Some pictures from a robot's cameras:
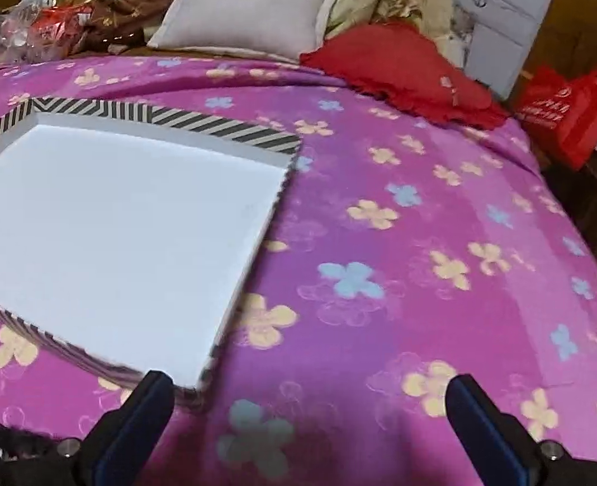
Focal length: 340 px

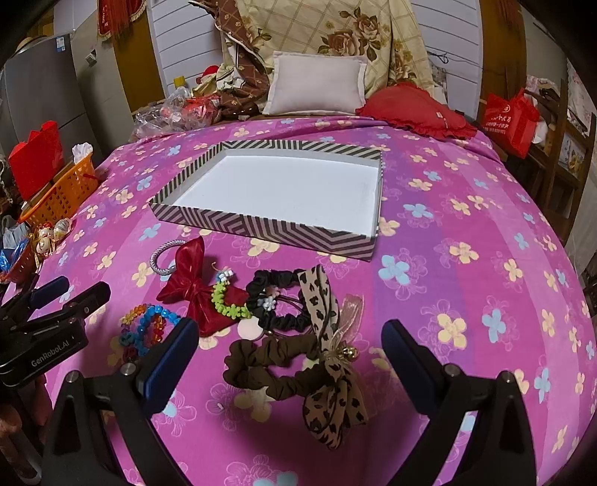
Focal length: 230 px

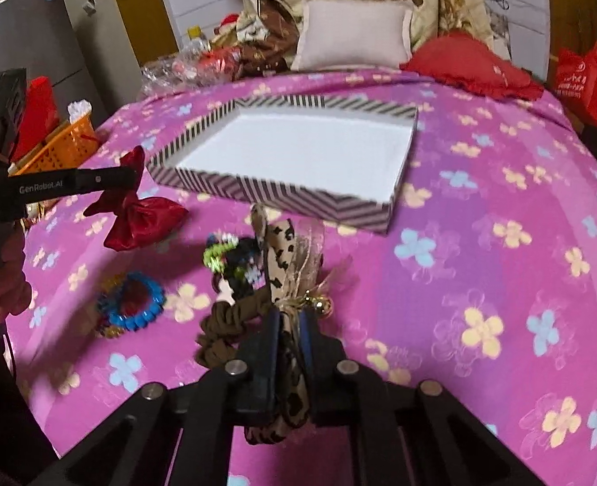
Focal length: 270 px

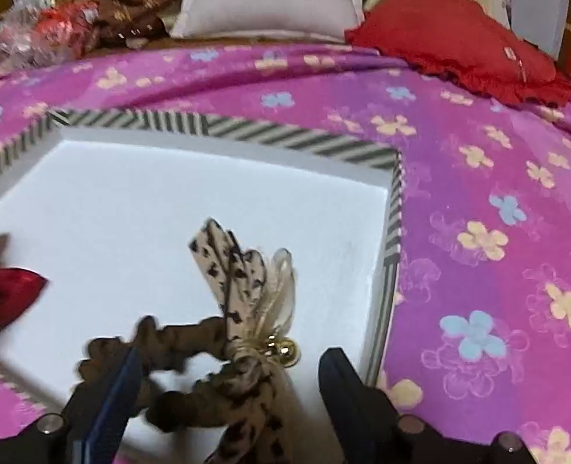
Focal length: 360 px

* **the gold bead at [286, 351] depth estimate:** 16.2 cm
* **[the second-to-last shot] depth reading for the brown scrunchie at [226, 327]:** 16.0 cm
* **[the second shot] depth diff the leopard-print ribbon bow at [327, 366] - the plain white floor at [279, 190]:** -18.9 cm
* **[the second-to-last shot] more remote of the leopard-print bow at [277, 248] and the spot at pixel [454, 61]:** the spot at pixel [454, 61]
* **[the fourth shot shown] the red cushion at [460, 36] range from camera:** 45.7 cm
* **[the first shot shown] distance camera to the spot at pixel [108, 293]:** 18.1 cm
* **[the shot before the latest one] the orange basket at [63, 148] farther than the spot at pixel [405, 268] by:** 27.6 cm
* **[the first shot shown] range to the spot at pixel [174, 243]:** 21.8 cm
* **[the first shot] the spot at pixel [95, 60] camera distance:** 49.4 cm
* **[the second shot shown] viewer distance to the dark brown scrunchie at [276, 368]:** 17.1 cm
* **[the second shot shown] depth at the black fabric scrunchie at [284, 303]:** 21.3 cm
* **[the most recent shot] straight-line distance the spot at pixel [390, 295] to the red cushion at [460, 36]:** 51.0 cm
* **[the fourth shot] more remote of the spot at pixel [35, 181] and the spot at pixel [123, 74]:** the spot at pixel [123, 74]
